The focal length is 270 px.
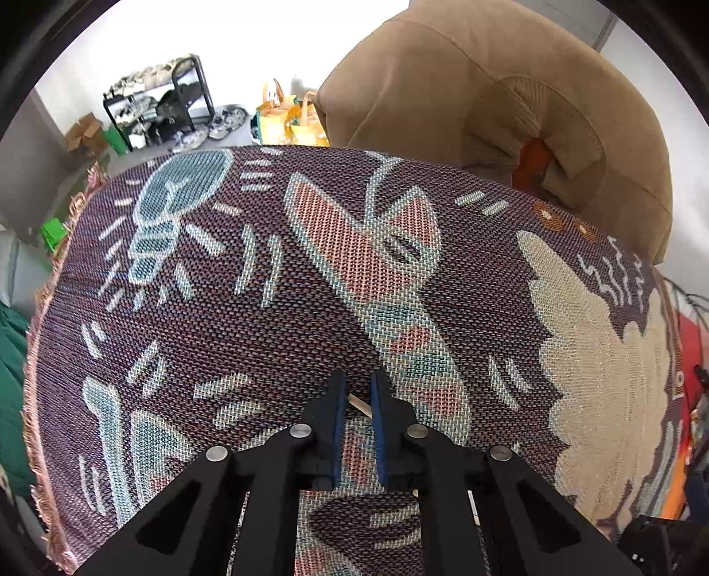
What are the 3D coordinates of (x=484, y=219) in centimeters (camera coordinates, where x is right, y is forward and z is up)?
(8.6, 16.2, 6.0)

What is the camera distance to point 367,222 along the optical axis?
5.95 inches

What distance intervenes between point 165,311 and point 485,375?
0.180 metres

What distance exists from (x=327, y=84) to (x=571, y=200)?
1.189 ft

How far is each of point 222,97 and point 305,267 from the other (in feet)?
5.405

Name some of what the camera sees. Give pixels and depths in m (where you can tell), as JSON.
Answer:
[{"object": "thin wooden chopstick", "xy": [358, 403], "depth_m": 0.121}, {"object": "shoe rack", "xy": [155, 102]}, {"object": "patterned cloth", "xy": [310, 288], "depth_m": 0.137}]

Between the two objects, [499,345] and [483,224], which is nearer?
[499,345]

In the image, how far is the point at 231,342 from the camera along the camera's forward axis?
126 mm

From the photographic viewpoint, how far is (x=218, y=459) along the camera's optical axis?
0.185 feet

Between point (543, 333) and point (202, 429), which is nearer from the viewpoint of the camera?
point (202, 429)

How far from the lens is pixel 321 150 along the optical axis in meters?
0.173

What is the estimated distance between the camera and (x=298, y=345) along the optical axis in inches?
5.05

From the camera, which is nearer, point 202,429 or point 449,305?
point 202,429

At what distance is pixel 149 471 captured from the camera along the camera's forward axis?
0.319ft

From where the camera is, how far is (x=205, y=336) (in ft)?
0.413

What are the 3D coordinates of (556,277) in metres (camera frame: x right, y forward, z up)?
(0.141, 0.155, 0.022)

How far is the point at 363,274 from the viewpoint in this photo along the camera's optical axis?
141 mm
